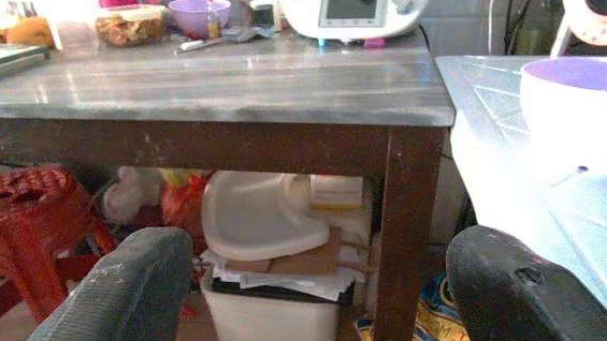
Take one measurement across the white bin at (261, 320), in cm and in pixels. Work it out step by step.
Real size ~ 30.6 cm
Edges: (209, 306), (334, 340)
Apparent size = sqrt((334 - 209)**2 + (340 - 306)**2) = 130 px
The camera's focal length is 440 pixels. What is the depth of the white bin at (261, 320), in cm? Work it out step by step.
Distance from the camera = focal length * real size / apparent size = 440 * 30.6 / 130 = 103.6 cm
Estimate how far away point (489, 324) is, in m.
0.082
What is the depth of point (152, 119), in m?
0.528
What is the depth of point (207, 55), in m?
0.794
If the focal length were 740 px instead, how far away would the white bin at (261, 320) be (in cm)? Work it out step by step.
Distance from the camera = focal length * real size / apparent size = 740 * 30.6 / 130 = 174.2 cm
